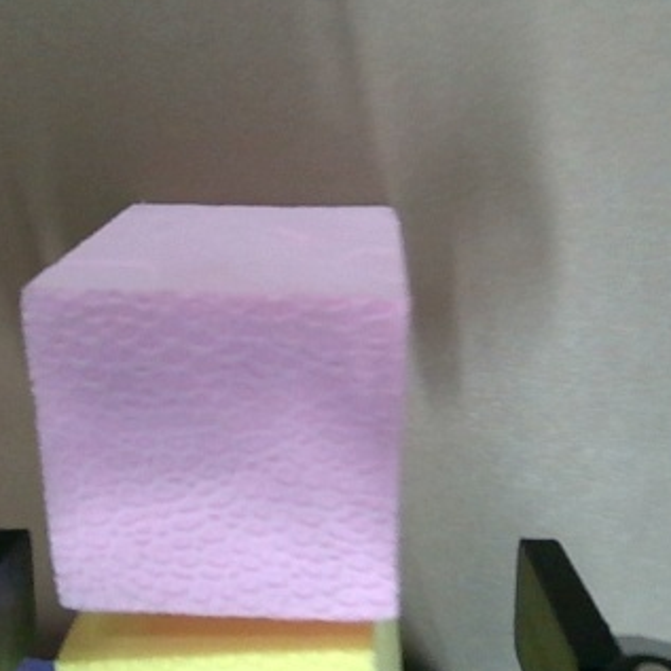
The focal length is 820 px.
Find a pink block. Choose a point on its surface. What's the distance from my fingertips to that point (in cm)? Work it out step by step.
Where the fingertips would meet: at (276, 579), depth: about 16.4 cm
Pink block: at (216, 350), depth: about 12.1 cm
Ahead = object depth - fingertip depth = 12.1 - 16.4 = -4.3 cm
Right of the fingertips: about -0.6 cm
Down from the fingertips: about -5.0 cm
Total distance = sqrt(ahead^2 + right^2 + down^2) = sqrt((-4.3)^2 + (-0.6)^2 + (-5.0)^2) = 6.6 cm
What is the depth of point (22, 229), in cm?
18.9
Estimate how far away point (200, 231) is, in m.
0.158
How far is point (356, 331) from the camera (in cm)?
11.8
